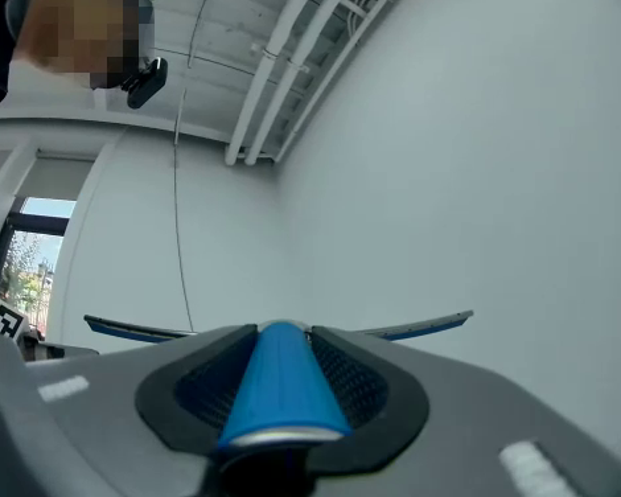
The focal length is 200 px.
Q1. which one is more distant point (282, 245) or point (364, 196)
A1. point (282, 245)

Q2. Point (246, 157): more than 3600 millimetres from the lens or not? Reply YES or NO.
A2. NO

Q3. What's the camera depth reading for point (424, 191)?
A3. 778 millimetres

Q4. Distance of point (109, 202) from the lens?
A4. 865 millimetres

